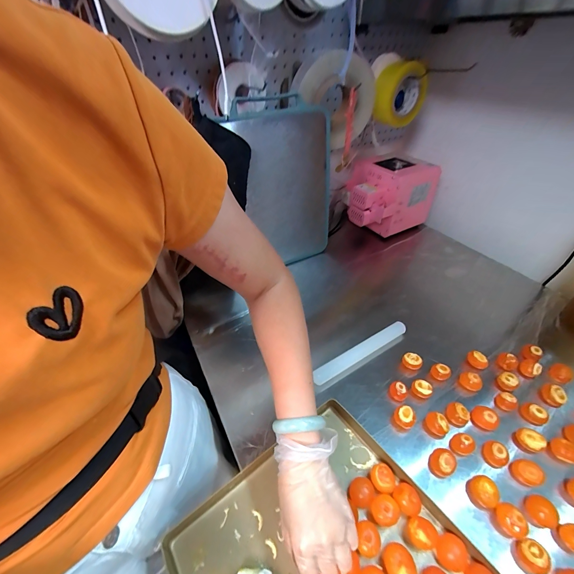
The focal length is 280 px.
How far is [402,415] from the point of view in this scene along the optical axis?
0.42 meters

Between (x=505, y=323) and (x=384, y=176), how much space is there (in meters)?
0.45

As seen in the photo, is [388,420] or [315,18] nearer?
[388,420]

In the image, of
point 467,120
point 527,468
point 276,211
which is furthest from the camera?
point 467,120

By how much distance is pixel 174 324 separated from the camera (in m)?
0.62

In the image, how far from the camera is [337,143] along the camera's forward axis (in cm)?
67.4

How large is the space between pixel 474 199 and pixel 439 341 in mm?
733

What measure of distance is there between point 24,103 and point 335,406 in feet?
1.50

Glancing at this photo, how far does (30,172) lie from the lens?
0.14 m

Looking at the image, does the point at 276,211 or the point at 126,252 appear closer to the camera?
the point at 126,252

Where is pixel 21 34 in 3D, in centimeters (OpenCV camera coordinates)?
(-12.1, -11.5, 12.8)

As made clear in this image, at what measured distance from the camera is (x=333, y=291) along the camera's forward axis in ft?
2.30

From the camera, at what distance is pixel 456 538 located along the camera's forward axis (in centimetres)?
31.9

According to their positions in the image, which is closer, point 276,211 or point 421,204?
point 276,211

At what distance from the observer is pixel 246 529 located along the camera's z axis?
0.34 m

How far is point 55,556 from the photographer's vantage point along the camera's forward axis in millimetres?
228

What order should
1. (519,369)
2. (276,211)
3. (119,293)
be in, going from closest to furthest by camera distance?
(119,293) → (519,369) → (276,211)

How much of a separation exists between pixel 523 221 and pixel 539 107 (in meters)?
0.41

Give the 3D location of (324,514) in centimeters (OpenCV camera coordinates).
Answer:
(3.8, 23.2, 27.9)

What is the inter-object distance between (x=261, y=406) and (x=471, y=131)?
95.0 cm

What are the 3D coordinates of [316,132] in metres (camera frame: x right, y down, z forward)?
(0.067, -0.347, 0.622)

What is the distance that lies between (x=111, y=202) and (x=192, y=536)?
394mm

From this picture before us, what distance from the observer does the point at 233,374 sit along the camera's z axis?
512 mm
